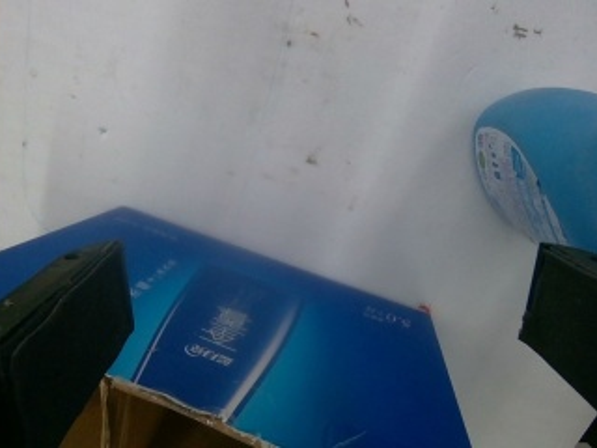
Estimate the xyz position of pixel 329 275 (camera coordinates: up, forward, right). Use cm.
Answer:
(-3.8, 29.9, 2.2)

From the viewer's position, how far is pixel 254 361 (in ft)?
0.605

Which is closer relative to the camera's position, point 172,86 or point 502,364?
point 172,86

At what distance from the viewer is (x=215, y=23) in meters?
0.262

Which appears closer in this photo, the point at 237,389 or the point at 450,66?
the point at 237,389

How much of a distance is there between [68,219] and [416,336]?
0.901ft

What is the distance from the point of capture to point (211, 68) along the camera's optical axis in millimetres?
270

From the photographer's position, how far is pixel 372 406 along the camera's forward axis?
0.182 metres

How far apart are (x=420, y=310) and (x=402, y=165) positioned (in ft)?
0.351

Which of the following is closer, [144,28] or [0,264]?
[0,264]

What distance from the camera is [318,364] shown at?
0.197 metres

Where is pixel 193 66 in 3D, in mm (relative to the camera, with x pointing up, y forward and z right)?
(107, 271, -71)

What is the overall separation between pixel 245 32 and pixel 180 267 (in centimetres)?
15.6

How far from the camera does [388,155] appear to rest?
0.270 meters

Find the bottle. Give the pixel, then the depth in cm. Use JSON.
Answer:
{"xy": [577, 176], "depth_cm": 12.9}

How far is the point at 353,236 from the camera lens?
289mm

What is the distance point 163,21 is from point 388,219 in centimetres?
20.2

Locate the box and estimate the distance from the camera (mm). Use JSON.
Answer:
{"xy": [262, 355], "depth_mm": 190}

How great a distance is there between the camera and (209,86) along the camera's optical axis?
10.76 inches
